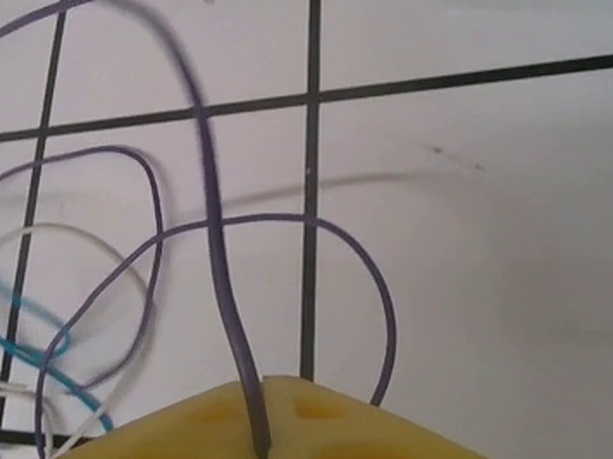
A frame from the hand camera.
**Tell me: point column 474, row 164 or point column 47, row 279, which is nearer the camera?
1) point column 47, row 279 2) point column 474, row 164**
2

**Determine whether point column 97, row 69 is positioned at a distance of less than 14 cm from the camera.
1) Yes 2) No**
2

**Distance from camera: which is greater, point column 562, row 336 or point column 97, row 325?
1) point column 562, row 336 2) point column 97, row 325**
2

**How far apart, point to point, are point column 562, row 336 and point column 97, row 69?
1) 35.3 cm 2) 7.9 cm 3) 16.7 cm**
3

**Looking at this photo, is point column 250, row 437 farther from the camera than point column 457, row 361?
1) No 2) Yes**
1

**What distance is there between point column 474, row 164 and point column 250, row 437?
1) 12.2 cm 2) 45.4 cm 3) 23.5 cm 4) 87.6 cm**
1

